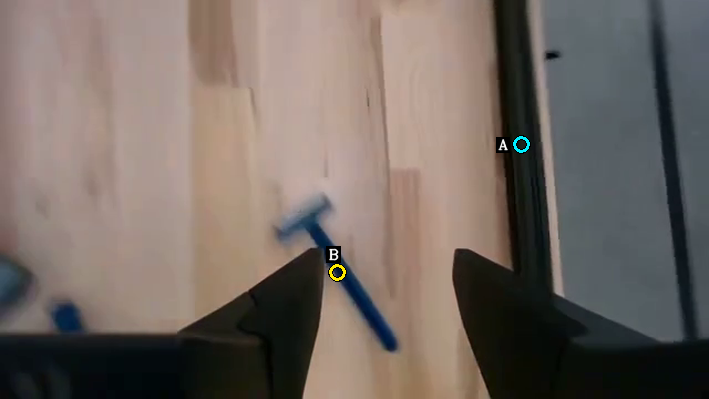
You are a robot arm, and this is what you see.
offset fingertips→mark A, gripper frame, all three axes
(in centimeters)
right: 11.7; up: 0.0; forward: 17.7
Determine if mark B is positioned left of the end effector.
yes
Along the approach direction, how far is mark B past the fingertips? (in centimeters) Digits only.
11.7
